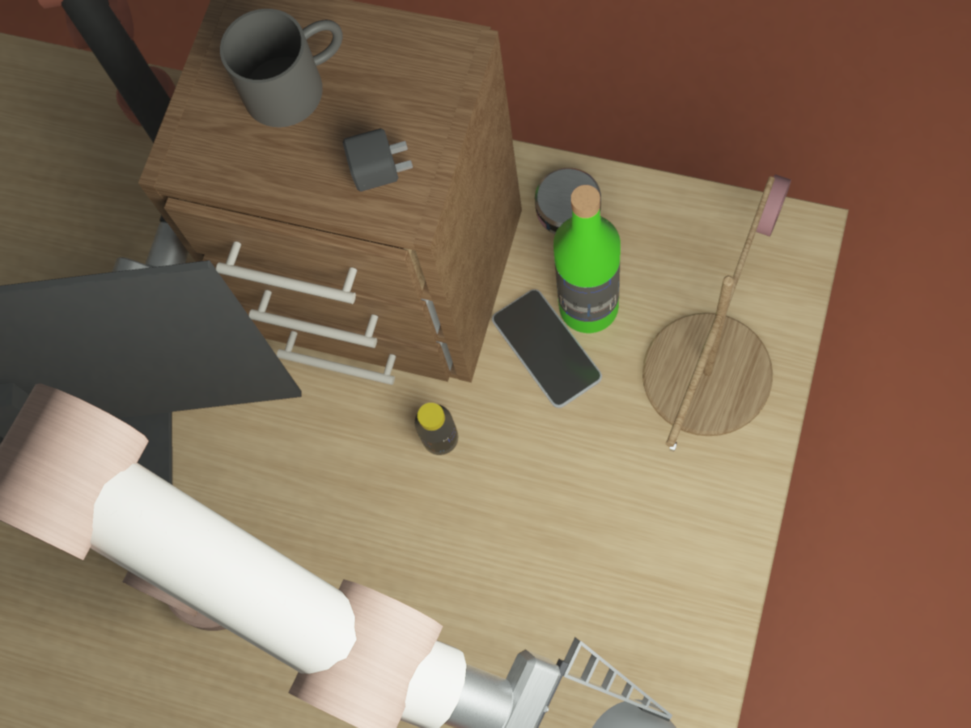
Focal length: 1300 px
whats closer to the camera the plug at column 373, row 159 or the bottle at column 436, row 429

plug

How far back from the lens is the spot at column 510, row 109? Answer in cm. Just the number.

269

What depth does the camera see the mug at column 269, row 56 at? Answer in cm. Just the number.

131

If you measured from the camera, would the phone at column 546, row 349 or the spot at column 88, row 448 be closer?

spot at column 88, row 448

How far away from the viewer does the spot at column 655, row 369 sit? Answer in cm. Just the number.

159

